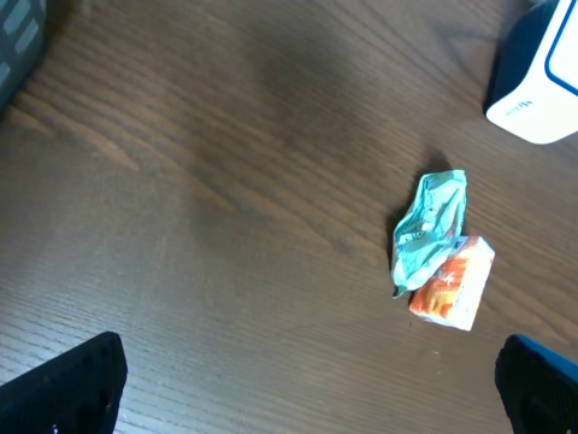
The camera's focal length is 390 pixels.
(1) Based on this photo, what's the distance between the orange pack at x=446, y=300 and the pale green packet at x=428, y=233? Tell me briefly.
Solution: From the orange pack at x=446, y=300 to the pale green packet at x=428, y=233 it is 0.058 meters.
